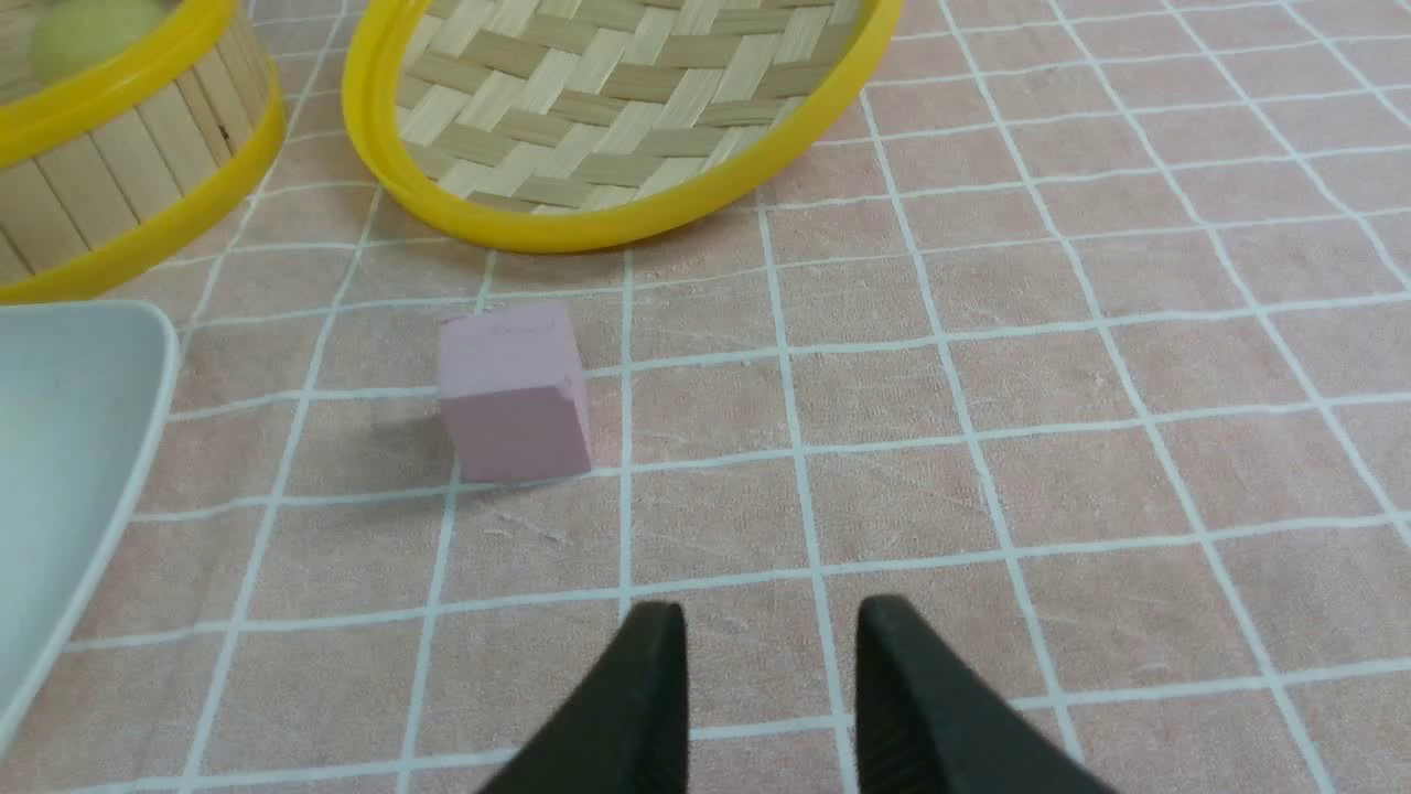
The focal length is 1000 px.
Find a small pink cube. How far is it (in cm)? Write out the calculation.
Position in the image: (512, 389)
Edge pixels: (501, 310), (523, 480)
Size in the image = √((523 − 501)² + (480 − 310)²) = 171 px
True size ≈ 4.7 cm
Depth = focal length × true size / size in the image = 1000 × 4.7 / 171 = 27.5 cm
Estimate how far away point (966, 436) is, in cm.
27.7
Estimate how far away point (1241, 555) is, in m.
0.24
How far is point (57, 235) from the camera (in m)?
0.34
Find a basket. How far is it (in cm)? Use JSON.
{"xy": [566, 122], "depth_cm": 39.2}
